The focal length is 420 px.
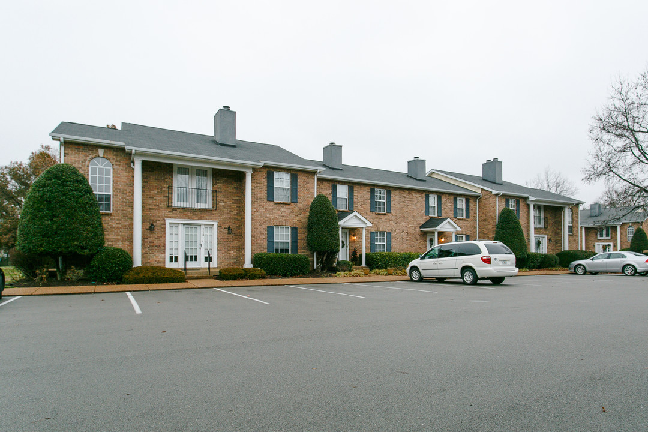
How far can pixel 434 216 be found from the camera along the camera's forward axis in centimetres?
2634

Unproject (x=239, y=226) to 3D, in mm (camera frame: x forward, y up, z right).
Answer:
(19016, -481, -3859)

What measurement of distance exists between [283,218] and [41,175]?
381 inches

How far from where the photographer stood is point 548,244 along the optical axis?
31.8 m

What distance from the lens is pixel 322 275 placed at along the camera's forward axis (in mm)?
19172

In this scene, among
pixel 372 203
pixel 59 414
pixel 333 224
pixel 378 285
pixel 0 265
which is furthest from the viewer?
pixel 0 265

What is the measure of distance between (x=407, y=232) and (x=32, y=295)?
61.8 feet

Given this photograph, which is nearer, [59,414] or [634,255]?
[59,414]

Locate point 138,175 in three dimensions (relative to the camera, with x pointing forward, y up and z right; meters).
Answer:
(15.76, 1.54, -7.04)

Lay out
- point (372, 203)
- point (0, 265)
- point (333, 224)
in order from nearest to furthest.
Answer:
point (333, 224)
point (372, 203)
point (0, 265)

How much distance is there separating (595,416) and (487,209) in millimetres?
26543

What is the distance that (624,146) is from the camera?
27.4 metres

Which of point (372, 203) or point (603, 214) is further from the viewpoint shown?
point (603, 214)

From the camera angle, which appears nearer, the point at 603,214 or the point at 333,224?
the point at 333,224

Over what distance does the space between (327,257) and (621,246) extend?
121 feet

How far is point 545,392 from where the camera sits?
390 centimetres

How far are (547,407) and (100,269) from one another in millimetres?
14337

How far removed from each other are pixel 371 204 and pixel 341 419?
20.7 metres

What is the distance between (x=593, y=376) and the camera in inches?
172

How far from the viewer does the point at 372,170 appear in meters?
27.5

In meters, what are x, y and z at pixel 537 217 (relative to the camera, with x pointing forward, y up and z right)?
(31.52, -0.11, 16.18)

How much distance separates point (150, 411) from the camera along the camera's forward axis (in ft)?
11.2

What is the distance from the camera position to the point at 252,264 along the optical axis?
18.3 meters
